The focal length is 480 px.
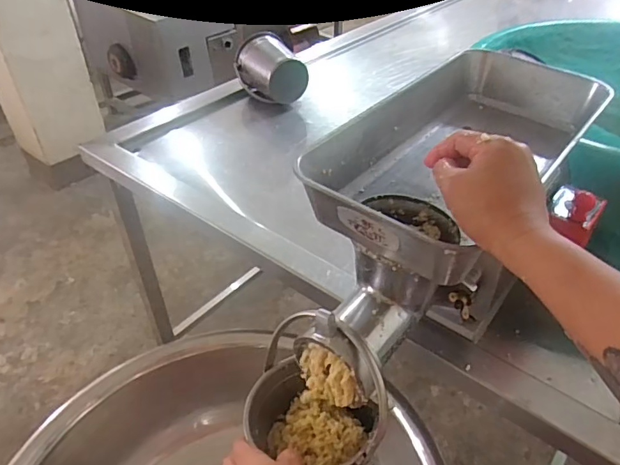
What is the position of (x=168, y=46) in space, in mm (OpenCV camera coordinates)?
(-602, -798, 2134)

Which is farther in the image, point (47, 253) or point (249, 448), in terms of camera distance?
point (47, 253)

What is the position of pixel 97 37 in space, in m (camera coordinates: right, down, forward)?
(-1.067, -0.986, 2.547)

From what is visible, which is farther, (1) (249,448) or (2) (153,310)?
(2) (153,310)

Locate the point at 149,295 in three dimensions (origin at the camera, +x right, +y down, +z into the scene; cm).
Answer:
(-38.8, 15.3, 121.6)

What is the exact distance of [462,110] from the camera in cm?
64.9

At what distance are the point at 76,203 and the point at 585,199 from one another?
201.6cm

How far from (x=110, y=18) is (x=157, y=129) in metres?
1.802

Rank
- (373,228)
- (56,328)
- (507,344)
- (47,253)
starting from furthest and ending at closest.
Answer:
(47,253) > (56,328) > (507,344) > (373,228)

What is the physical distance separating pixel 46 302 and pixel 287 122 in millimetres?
1151

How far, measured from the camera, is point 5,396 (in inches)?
57.65

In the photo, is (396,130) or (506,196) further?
(396,130)

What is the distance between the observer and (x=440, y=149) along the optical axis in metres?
0.397

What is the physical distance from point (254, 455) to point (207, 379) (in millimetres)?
439

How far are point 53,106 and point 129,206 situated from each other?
124.6 centimetres

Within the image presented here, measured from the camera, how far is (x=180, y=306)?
1.720 metres

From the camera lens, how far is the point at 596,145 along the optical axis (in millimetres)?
595

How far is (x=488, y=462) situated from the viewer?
1.325m

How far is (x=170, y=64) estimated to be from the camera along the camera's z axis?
85.99 inches

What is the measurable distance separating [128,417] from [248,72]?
2.453ft

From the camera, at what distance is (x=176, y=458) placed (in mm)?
870

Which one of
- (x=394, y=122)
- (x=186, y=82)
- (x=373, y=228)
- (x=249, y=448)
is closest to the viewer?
(x=373, y=228)

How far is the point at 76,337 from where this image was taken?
162.2cm
